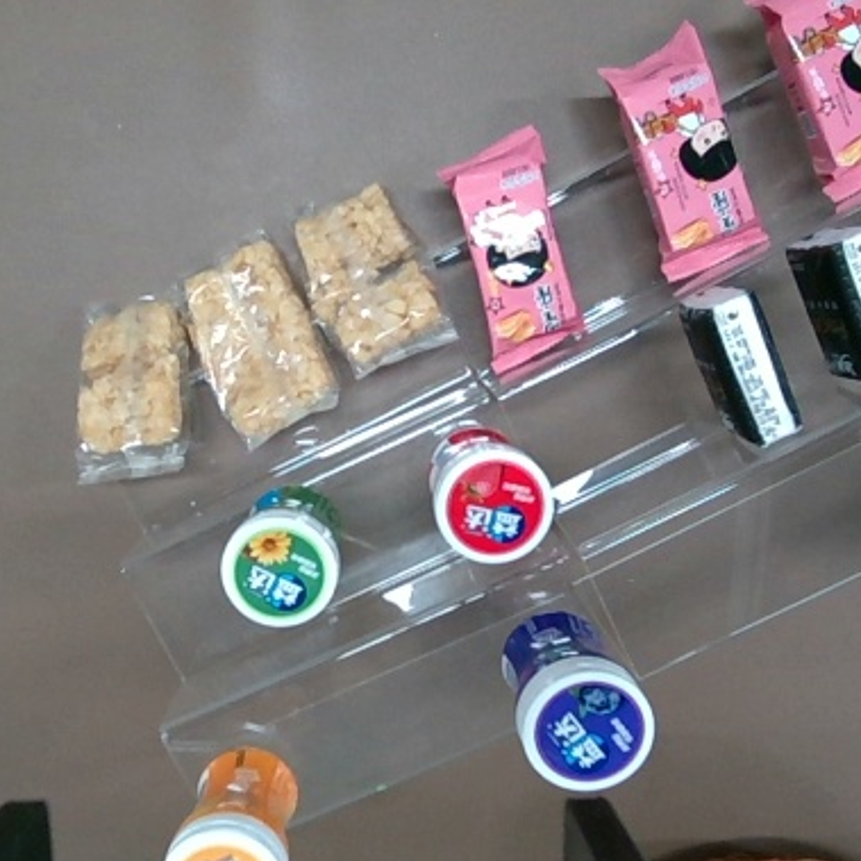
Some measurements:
Question: Hey, the gripper's getting a bit close to the red-lidded bottle at (491, 500) — which way should it scoot sideways to line up? Return JSON.
Answer: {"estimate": "right"}

Question: Pick the red-lidded bottle at (491, 500) as your reference: is the green gum at (280, 566) to the left or to the right in the frame? Return JSON.
Answer: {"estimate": "left"}

Question: Hey, if I nudge the gripper 40 centimetres forward, are the fingertips going to end up short of the green gum at (280, 566)? Return JSON.
Answer: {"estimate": false}

